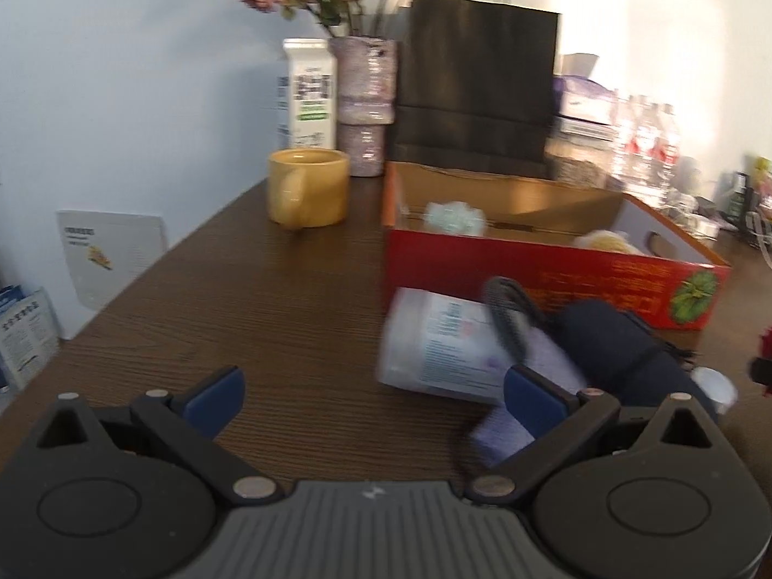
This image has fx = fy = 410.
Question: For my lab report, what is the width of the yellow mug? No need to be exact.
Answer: 9 centimetres

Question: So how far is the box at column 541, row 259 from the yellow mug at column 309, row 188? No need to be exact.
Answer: 26 centimetres

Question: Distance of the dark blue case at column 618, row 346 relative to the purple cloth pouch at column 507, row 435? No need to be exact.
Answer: 13 centimetres

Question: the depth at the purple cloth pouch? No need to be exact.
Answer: 14 centimetres

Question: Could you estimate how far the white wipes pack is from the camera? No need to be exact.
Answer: 22 centimetres

